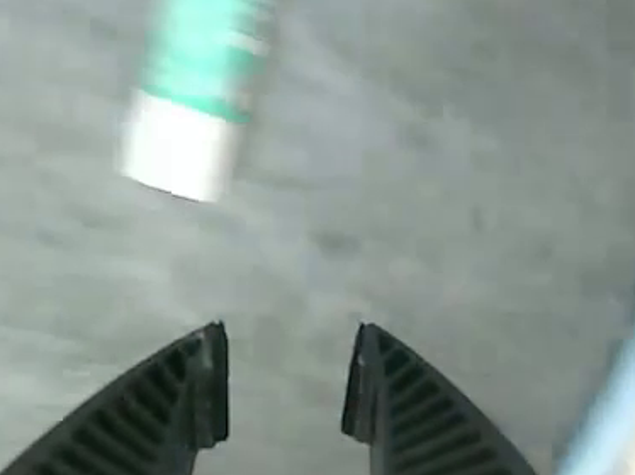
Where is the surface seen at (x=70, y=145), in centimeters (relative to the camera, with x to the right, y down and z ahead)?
(-6.6, -2.5, 20.3)

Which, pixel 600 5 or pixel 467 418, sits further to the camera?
pixel 600 5

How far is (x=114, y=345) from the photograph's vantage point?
219 millimetres

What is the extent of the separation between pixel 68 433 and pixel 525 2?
0.514ft

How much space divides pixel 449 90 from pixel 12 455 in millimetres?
165

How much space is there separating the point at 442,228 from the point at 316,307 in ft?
0.14

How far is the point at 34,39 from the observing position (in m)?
0.20

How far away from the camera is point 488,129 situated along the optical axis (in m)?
0.21

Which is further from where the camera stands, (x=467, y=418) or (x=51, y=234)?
(x=51, y=234)

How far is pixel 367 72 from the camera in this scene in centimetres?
20.2

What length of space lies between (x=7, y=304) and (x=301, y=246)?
85 millimetres

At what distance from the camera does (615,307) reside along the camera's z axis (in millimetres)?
224

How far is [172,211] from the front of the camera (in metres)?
0.21

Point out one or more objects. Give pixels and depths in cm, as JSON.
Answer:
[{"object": "glue stick", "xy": [207, 34], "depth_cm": 19.7}]

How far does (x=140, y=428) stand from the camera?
10.6cm

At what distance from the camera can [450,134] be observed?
0.680 feet

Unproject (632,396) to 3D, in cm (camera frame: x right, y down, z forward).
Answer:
(9.3, 4.7, 23.0)
